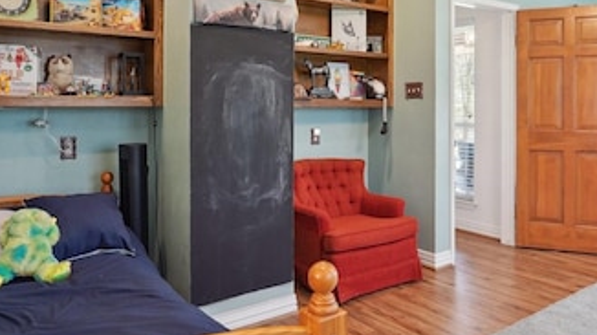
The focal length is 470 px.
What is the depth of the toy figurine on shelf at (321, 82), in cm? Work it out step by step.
Edges: (319, 63), (319, 98)
Actual size ~ 27.6 cm
Apparent size = 98 - 63 = 35 px
Distance from the camera = focal length * actual size / apparent size = 470 * 27.6 / 35 = 370.6 cm
